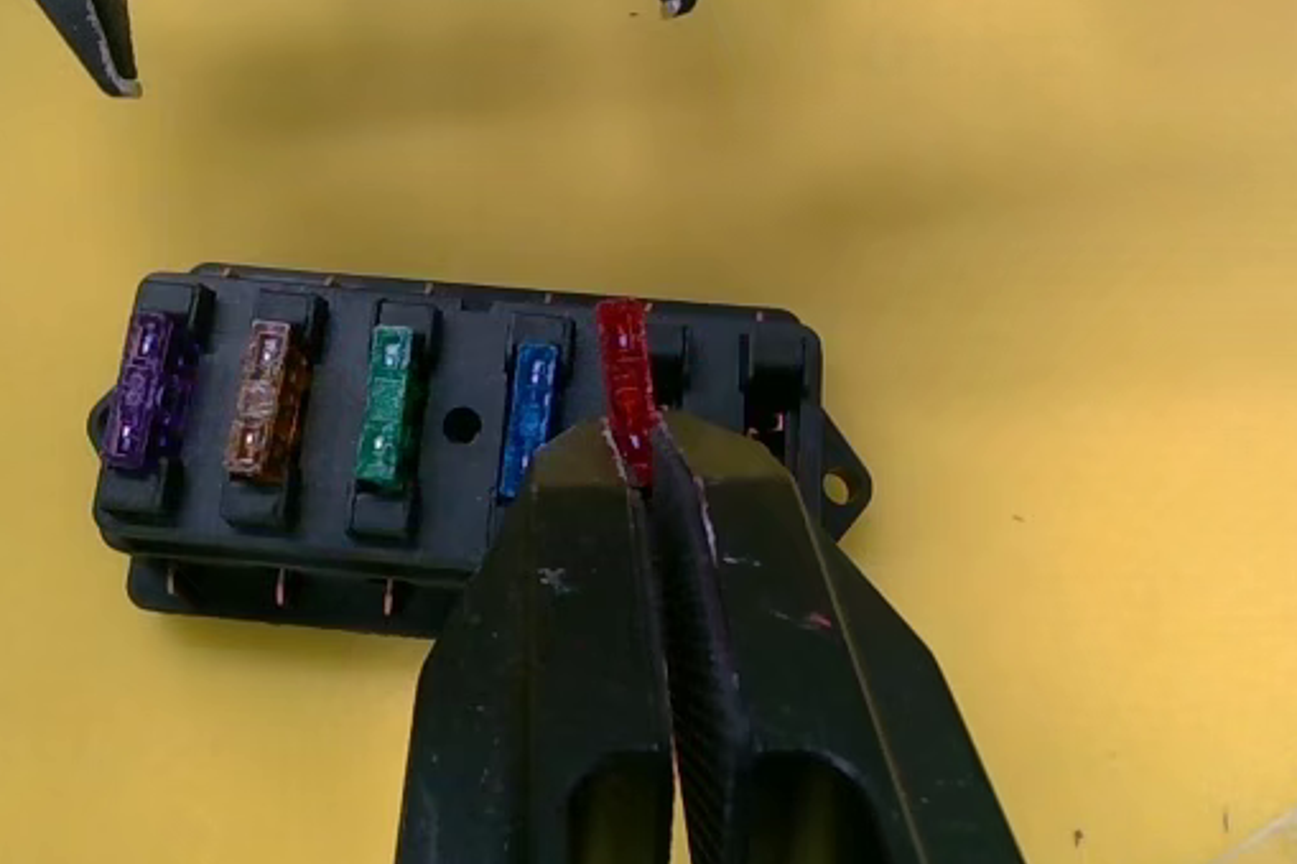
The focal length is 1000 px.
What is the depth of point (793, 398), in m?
0.13
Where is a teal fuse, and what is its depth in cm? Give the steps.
Position in the image: (383, 467)
Endpoints: (381, 493), (402, 326)
Size in the image = sqrt((402 - 381)^2 + (493 - 326)^2) = 168 px
Physical size: about 2.1 cm
Depth = focal length * physical size / size in the image = 1000 * 2.1 / 168 = 12.5 cm
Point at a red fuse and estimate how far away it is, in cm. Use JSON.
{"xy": [623, 319], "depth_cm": 10.6}
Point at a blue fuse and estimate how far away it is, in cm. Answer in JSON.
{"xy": [531, 414], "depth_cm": 12.3}
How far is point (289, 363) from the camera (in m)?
0.12
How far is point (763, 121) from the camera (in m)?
0.16
